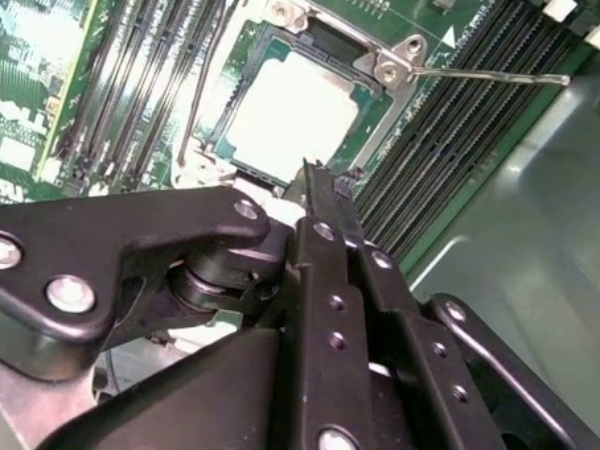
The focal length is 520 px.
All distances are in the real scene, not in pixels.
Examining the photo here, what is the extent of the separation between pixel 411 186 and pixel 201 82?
0.10 m

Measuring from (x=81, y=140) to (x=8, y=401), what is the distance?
0.542 ft

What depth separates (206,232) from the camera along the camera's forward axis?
0.10m

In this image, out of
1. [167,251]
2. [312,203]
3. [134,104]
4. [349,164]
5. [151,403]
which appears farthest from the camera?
[349,164]

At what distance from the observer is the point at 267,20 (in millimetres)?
189

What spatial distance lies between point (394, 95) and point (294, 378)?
16.1 cm

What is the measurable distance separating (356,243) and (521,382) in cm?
4.6

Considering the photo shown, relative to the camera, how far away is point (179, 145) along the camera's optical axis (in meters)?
0.22

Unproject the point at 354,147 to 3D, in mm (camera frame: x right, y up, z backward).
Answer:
(23, 33, -222)

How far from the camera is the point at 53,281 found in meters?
0.07

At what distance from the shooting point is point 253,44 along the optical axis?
0.20 meters

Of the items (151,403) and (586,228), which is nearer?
(151,403)

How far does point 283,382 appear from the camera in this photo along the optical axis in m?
0.07

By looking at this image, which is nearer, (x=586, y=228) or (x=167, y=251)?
(x=167, y=251)

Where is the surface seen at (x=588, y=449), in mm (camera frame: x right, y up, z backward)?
(51, -40, -93)

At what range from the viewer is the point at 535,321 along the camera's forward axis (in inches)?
7.25

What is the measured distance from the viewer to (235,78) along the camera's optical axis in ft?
0.66

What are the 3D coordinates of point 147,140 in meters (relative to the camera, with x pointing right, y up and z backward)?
(-0.063, 0.035, -0.212)

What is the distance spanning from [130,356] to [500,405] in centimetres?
24.2

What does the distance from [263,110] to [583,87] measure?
0.13 m

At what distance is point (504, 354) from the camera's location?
110 millimetres

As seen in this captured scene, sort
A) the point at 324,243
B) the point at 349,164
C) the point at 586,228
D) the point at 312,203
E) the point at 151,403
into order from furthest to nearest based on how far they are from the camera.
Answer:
the point at 349,164 > the point at 586,228 > the point at 312,203 > the point at 324,243 > the point at 151,403
